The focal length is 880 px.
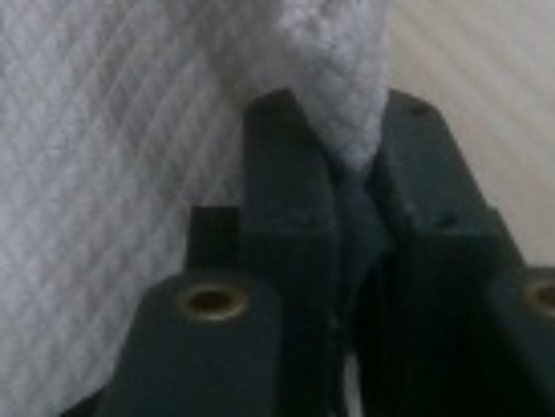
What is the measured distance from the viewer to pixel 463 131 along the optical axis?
6.20 inches

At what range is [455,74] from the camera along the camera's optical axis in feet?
0.53

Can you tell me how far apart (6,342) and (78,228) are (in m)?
0.01

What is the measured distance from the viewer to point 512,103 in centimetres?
16.2

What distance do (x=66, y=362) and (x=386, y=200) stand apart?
39 mm

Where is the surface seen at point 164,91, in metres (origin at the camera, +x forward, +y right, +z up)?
(0.105, -0.014, 0.014)

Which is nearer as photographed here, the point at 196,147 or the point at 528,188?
the point at 196,147

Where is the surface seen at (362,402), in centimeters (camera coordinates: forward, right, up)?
(8.9, 0.8, -1.9)

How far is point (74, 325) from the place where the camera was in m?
0.10

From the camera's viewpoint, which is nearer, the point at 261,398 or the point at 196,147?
the point at 261,398

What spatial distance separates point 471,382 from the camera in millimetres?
75

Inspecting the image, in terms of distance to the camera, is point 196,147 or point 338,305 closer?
point 338,305

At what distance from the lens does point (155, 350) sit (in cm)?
6.4

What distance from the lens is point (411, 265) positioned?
0.08 m

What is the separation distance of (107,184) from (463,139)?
0.08 m

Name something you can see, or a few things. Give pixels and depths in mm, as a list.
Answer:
- cloth (87,119): 103 mm

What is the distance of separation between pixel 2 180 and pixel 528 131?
0.10 metres

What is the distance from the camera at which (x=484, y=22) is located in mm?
167
